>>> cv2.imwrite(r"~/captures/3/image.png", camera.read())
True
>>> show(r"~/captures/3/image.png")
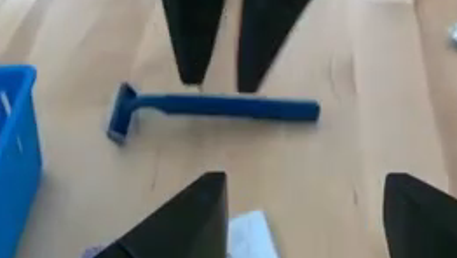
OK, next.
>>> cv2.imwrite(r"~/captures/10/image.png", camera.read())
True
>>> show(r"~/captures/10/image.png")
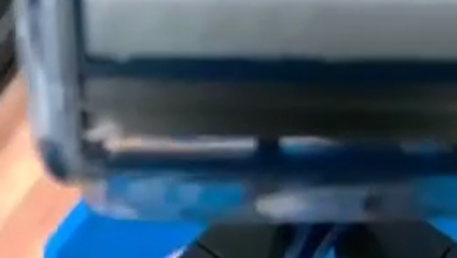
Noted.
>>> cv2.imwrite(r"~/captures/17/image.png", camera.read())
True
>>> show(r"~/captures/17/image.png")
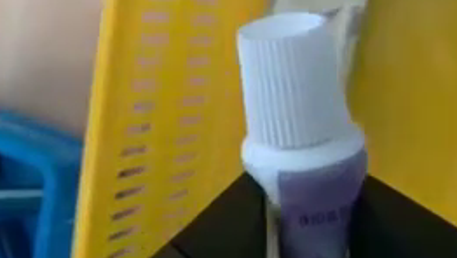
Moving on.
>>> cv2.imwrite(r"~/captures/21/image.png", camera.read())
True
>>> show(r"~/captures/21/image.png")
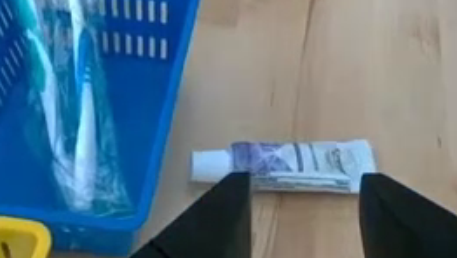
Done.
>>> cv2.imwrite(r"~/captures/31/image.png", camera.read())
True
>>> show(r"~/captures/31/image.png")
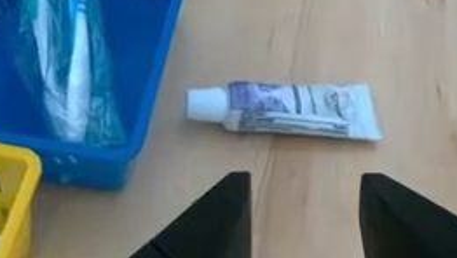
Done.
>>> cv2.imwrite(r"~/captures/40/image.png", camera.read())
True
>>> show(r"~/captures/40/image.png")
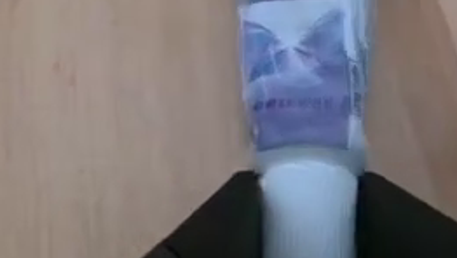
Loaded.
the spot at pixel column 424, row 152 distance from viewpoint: 0.114 meters.
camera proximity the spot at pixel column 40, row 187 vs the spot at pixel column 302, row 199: The spot at pixel column 302, row 199.
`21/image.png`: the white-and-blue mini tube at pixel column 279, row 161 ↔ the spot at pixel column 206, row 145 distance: 0.048 meters.
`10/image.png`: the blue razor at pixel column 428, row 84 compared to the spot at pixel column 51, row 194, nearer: The blue razor at pixel column 428, row 84.
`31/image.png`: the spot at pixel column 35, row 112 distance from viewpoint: 0.284 meters.
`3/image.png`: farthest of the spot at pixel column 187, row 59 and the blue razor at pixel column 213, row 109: The blue razor at pixel column 213, row 109.
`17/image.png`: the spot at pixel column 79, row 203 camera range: 0.164 meters.
